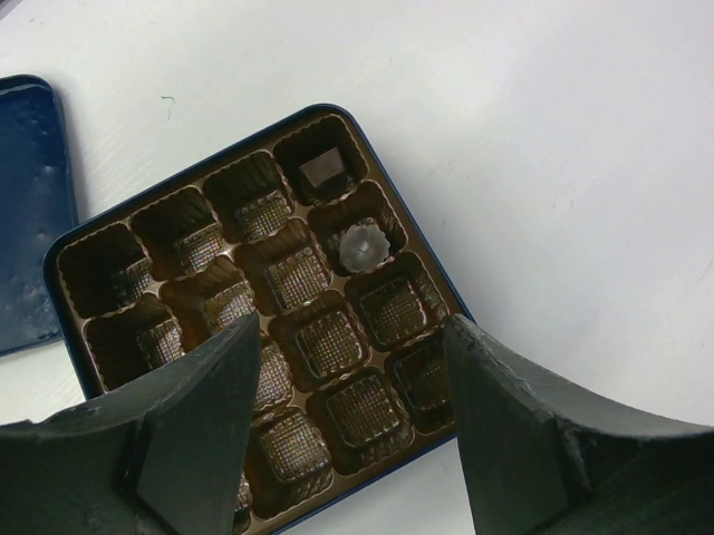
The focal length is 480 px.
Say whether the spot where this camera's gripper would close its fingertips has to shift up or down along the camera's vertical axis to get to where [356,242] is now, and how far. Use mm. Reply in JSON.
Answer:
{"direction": "up", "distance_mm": 31}

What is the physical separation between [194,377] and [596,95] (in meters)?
0.32

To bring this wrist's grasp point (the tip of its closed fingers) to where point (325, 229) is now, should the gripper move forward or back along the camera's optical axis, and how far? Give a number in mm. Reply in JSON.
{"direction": "forward", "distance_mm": 121}

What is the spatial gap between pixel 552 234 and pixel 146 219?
23.8cm

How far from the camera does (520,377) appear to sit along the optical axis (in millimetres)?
94

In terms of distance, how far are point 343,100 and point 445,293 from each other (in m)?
0.16

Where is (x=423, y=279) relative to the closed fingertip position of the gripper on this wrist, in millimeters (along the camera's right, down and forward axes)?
(37, -11, 106)

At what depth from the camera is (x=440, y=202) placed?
0.993 ft

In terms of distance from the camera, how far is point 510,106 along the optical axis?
314 millimetres

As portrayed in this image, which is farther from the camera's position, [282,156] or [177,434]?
[282,156]

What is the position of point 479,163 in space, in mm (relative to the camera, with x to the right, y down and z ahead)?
(78, -66, 307)

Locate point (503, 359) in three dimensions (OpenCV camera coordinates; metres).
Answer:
(0.032, 0.020, 0.105)

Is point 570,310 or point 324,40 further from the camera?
point 324,40

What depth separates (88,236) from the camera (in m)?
0.25

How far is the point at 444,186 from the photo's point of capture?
305mm

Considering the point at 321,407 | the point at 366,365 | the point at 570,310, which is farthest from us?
the point at 570,310

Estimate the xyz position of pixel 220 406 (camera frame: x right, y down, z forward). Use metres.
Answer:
(-0.030, 0.030, 0.104)

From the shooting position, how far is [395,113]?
317mm

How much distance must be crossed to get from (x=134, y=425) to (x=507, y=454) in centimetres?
6.4

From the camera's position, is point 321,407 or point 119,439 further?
point 321,407

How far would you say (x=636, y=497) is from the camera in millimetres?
53

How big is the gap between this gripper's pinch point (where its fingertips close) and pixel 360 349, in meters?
0.13

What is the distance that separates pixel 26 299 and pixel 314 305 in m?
0.19

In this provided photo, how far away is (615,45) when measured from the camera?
12.57 inches

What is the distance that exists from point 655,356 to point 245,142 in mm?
260

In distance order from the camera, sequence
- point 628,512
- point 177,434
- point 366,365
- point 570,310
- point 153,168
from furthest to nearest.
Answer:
point 153,168 → point 570,310 → point 366,365 → point 177,434 → point 628,512

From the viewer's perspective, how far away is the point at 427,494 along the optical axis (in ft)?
0.88
